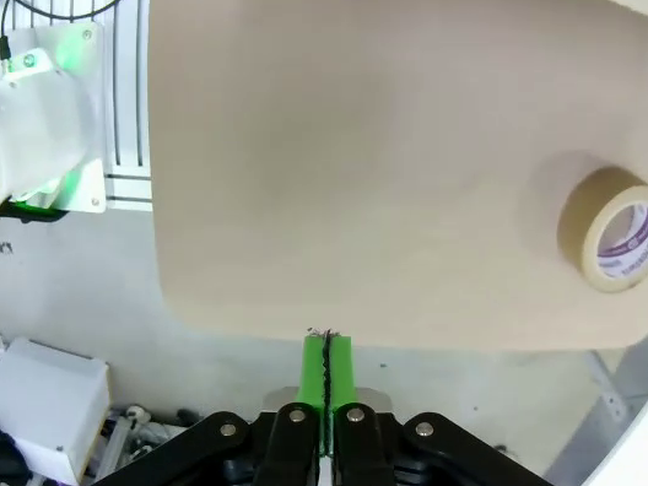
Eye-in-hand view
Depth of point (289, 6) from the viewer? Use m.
about 0.303 m
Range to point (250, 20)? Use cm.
about 30.7 cm
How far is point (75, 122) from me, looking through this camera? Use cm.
about 44.1 cm
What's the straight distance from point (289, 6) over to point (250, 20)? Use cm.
about 3.1 cm
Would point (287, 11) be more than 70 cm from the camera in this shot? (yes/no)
no
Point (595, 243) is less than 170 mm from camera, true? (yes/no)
no
